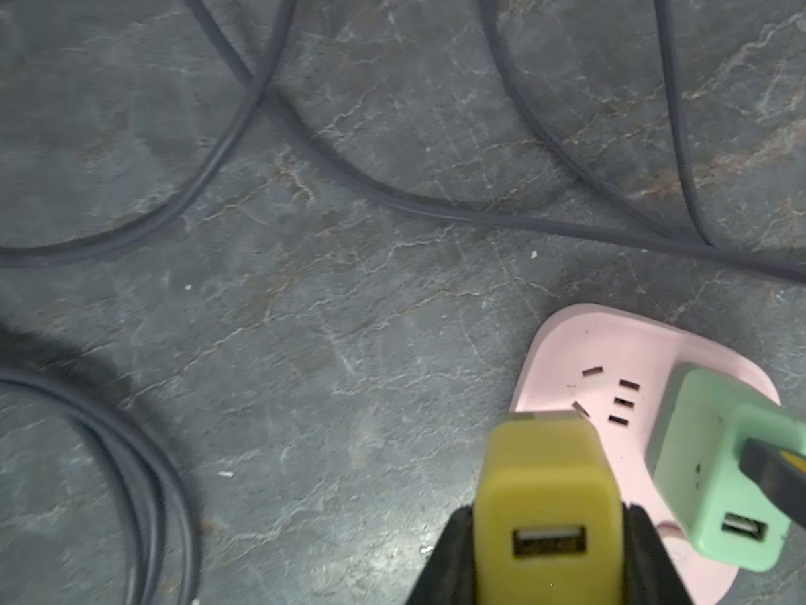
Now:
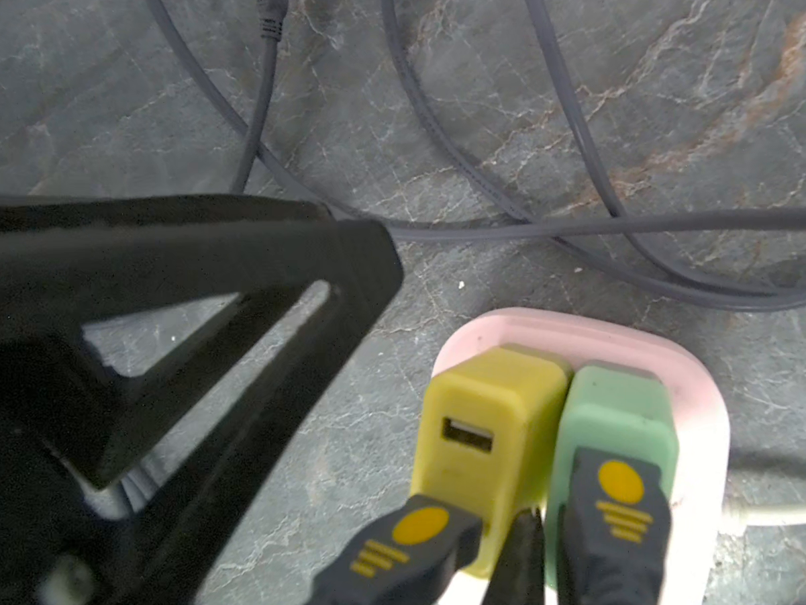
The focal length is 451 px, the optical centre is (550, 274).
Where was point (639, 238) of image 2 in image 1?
[705, 228]
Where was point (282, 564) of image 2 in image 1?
[314, 530]
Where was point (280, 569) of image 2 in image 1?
[311, 535]
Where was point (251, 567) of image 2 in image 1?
[275, 535]
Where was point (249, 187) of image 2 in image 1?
[312, 129]
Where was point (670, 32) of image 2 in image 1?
[741, 51]
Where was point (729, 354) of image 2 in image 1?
[763, 331]
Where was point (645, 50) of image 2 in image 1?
[720, 63]
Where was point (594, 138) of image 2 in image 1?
[669, 133]
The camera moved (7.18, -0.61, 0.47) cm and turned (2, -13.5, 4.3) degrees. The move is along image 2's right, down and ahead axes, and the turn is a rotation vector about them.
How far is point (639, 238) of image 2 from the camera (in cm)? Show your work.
Match in image 1: (705, 228)
Lens distortion: small
Corrected for the turn = (705, 228) rotated by (-2, 13.5, -4.3) degrees = (832, 222)
Parallax in x = 832 - 639 = 193 px
Pixels from centre = 832 - 550 = 282 px
Depth = (focal length * move right - pixels from centre * move ahead) / parallax = (451 * 7.18 - 282 * 0.47) / 193 = (3238.18 - 132.54) / 193 = 3105.64 / 193 = 16.1 cm
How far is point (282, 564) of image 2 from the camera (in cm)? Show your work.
Match in image 1: (314, 530)
Lens distortion: small, but non-square pixels can throw off triangulation
Depth by eye ≈ 19.5 cm
